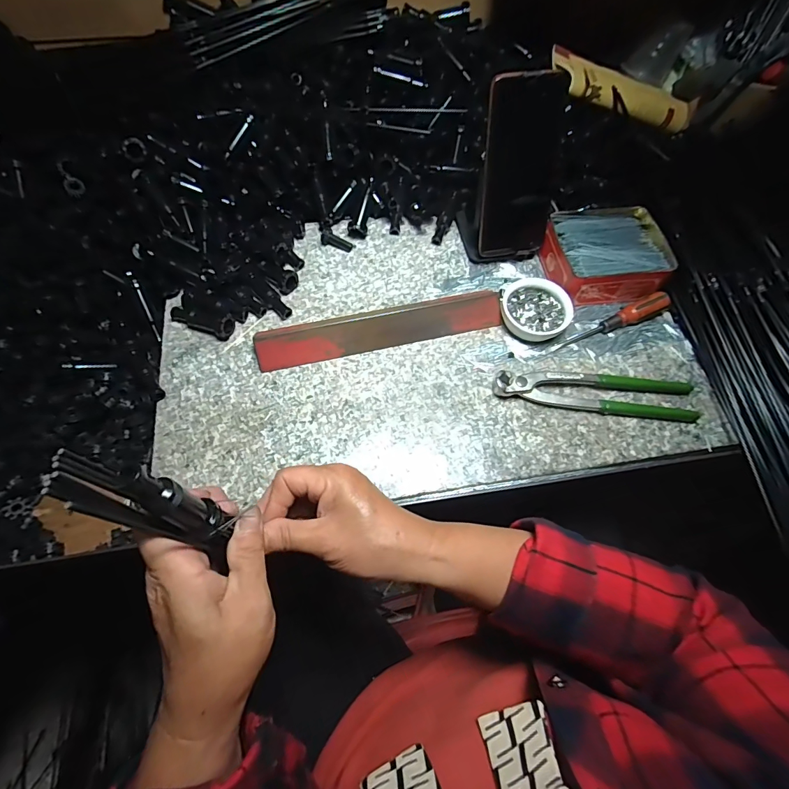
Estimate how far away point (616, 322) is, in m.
0.439
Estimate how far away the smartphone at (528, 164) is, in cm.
43.1
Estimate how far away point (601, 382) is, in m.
0.405
